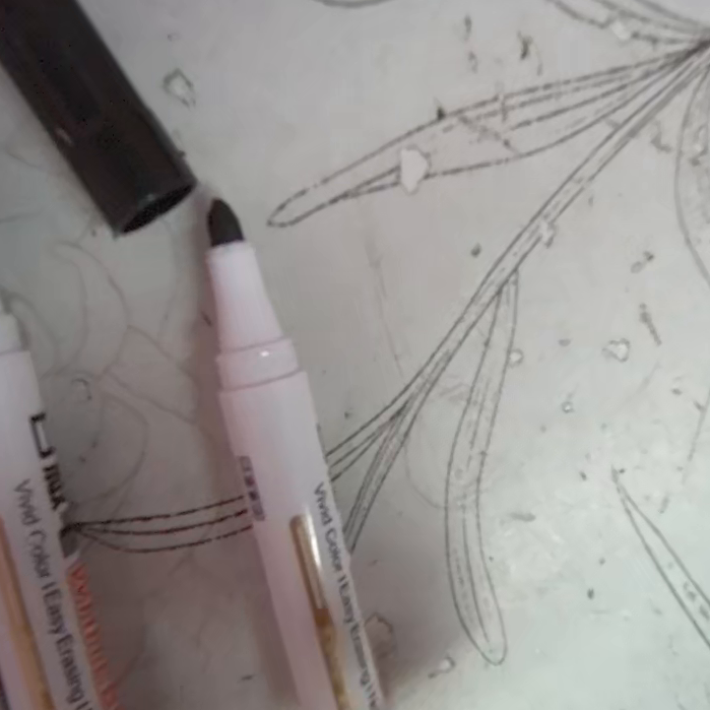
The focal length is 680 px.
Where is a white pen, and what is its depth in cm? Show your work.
Pixel: (267, 389)
Opposite edges: (273, 604), (352, 584)
Span in the image = sqrt((352 - 273)^2 + (604 - 584)^2) = 81 px
Actual span ≈ 1.2 cm
Distance from the camera = focal length * actual span / span in the image = 680 * 1.2 / 81 = 10.1 cm
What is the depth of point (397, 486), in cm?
11.9
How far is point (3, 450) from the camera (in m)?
0.095
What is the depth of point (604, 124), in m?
0.117
